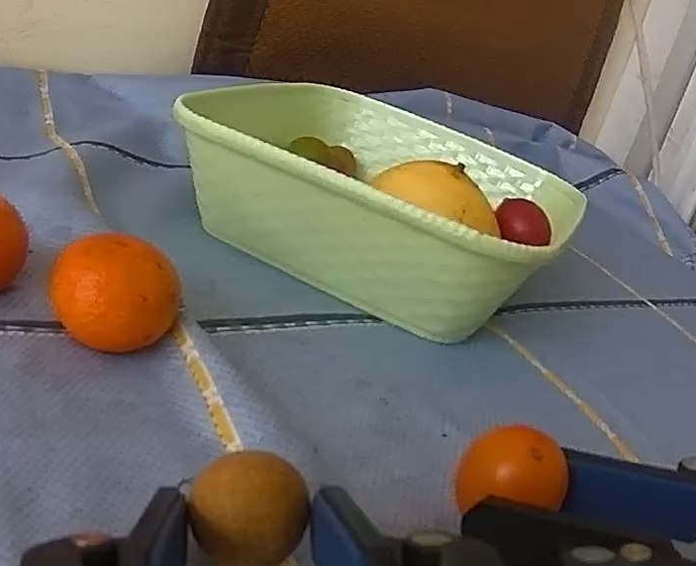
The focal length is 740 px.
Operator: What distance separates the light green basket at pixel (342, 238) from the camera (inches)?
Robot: 11 in
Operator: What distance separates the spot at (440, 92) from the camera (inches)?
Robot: 22 in
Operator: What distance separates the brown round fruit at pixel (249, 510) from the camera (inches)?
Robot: 6 in
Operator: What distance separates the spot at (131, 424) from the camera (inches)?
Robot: 8 in
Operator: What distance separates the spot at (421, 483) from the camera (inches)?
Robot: 8 in
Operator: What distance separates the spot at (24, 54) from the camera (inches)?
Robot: 16 in
